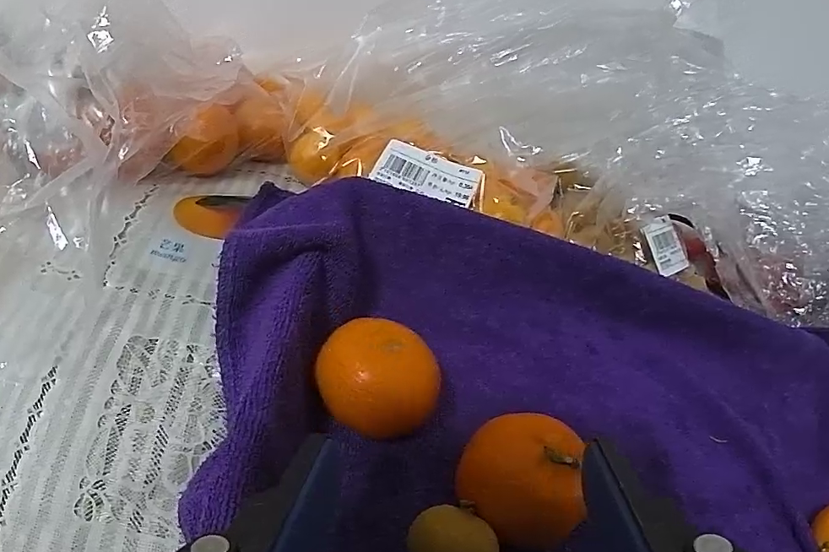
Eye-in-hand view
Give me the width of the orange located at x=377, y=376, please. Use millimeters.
40 millimeters
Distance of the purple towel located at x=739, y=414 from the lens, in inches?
9.9 inches
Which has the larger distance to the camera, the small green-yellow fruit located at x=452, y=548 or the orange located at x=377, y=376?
the orange
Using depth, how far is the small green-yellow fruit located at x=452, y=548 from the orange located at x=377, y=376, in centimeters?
5.5 centimeters
